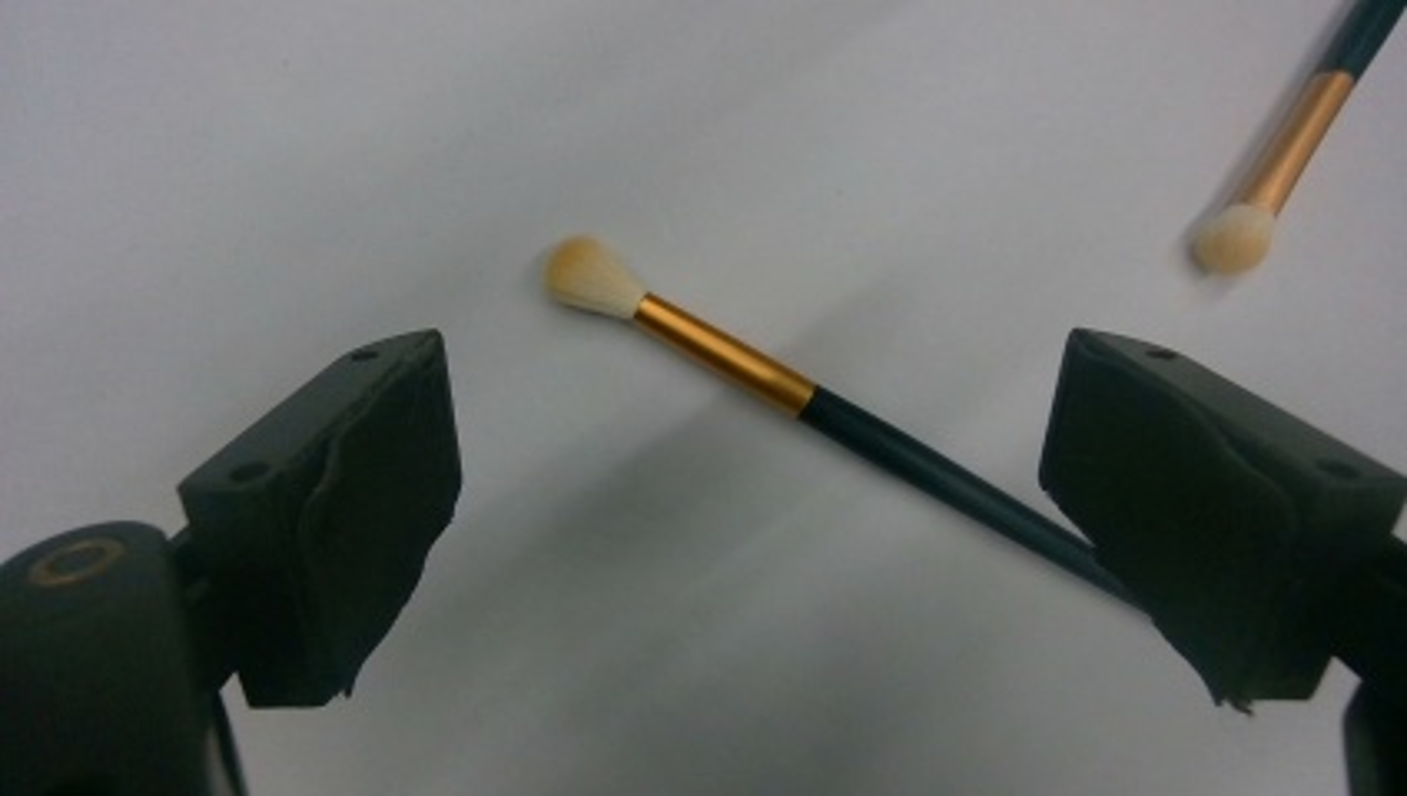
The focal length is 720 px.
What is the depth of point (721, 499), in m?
0.139
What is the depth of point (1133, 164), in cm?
14.9
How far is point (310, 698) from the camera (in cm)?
6.7
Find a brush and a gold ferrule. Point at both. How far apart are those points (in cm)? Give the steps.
Brush: pixel (592, 283), depth ≈ 13.1 cm
Gold ferrule: pixel (725, 356), depth ≈ 13.4 cm
Offset in the image plane ≈ 2.7 cm
Depth offset = 13.4 - 13.1 = 0.3 cm
Straight-line distance = sqrt(offset in the image plane^2 + depth offset^2) = sqrt(2.7^2 + 0.3^2) = 2.7 cm
